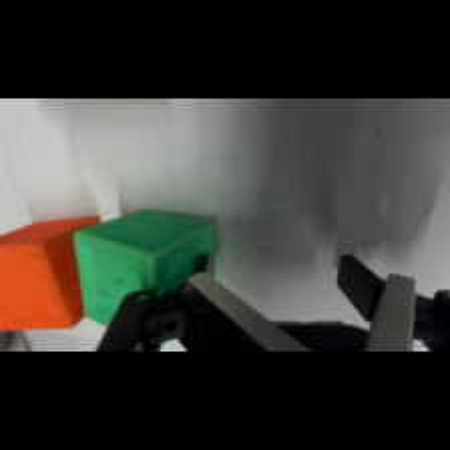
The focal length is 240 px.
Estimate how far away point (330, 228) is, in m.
0.155
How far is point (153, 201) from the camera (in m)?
0.162
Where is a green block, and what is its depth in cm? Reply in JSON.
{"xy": [155, 252], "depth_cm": 10.9}
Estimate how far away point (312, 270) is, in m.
0.165
